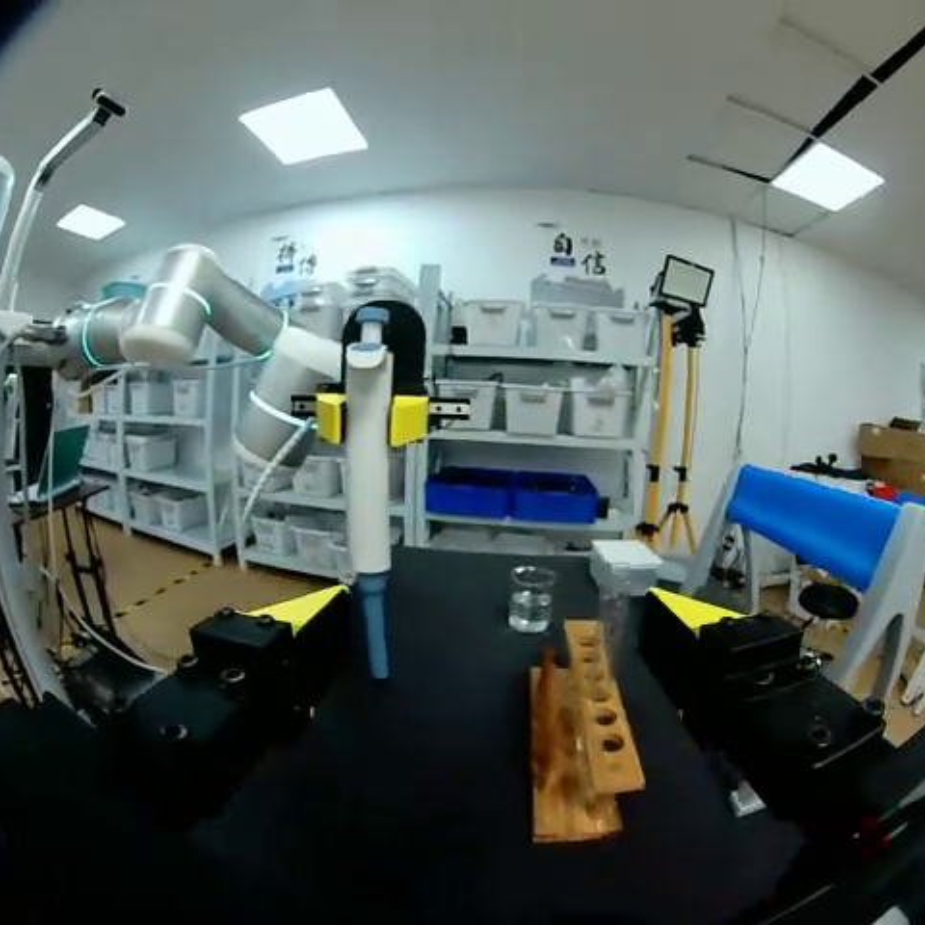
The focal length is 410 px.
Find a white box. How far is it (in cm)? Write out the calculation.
Pixel: (532, 405)
Endpoints: (506, 408), (560, 411)
Size in pixels = sqrt((560 - 506)^2 + (411 - 408)^2) = 54 px
Real size ≈ 25.3 cm
Distance from the camera = focal length * real size / size in pixels = 410 * 25.3 / 54 = 192.1 cm
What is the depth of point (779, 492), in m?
0.347
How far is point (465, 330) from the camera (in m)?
2.153
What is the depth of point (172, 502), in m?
2.217
